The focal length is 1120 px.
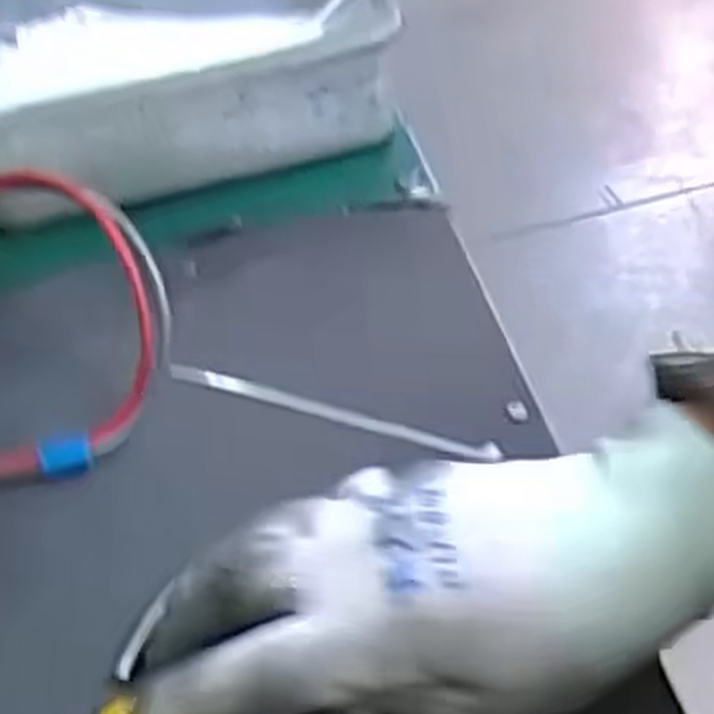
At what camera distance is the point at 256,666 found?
1.005 feet

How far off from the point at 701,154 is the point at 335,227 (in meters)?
1.36

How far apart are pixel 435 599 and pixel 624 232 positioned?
1.40 meters

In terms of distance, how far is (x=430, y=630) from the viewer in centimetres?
29.1

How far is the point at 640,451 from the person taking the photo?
1.041 feet

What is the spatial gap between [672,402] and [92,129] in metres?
0.30

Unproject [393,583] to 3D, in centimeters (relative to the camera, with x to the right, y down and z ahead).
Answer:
(1.0, 6.0, 29.6)

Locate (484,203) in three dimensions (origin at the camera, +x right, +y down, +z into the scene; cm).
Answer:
(22.8, -27.5, 199.2)

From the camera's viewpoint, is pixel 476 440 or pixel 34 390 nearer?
pixel 476 440

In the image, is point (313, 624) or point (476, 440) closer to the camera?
point (313, 624)

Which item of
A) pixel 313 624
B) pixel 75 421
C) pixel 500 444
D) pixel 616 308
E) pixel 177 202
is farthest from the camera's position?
pixel 616 308

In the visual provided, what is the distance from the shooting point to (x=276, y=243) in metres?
0.51

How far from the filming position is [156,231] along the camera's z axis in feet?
1.75

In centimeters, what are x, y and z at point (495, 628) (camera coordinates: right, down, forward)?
(3.6, 7.1, 29.2)

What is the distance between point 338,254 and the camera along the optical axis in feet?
1.65

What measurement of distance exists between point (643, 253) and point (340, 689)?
4.532 feet

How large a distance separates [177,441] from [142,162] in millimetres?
141

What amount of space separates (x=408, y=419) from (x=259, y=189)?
17.4cm

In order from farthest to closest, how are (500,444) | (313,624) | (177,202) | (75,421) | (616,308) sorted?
(616,308) → (177,202) → (75,421) → (500,444) → (313,624)

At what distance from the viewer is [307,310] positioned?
47.4cm

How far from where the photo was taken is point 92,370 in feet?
1.57

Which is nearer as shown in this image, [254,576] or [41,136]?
[254,576]

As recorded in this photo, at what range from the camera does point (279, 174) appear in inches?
21.83
